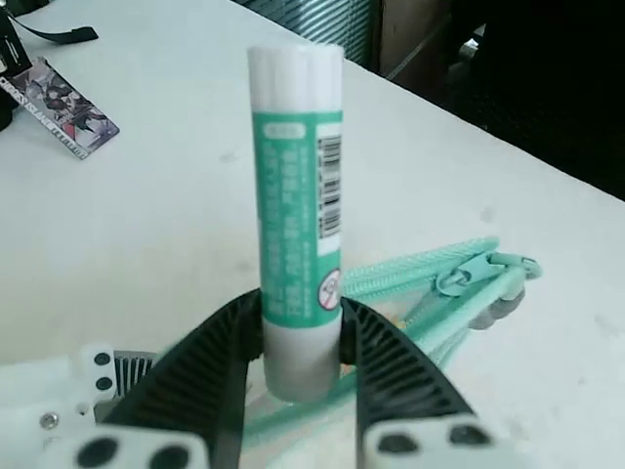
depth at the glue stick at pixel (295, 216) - 10.8 centimeters
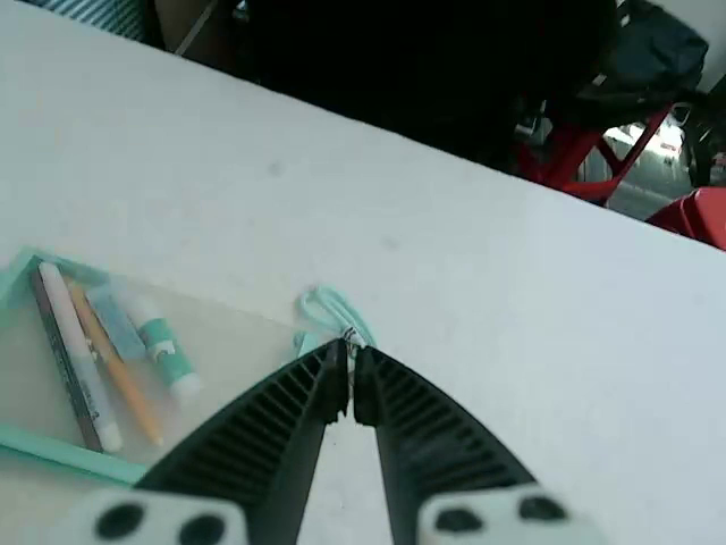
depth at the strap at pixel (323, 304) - 40.6 centimeters
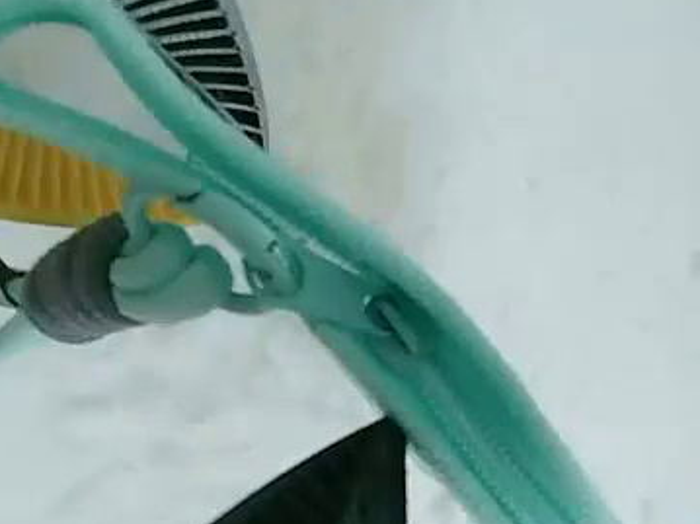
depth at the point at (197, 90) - 16.1 centimeters
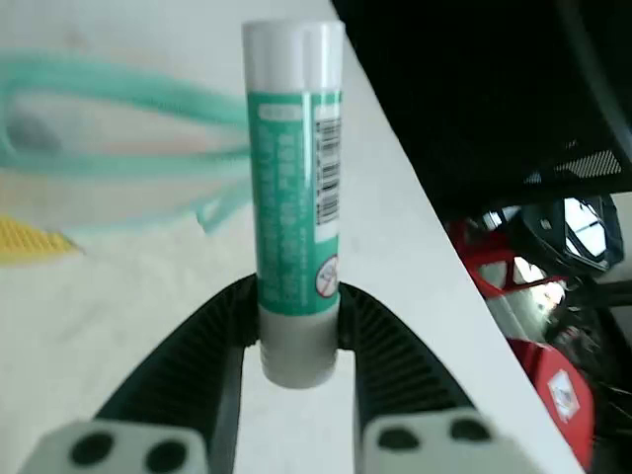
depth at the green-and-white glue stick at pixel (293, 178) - 10.6 centimeters
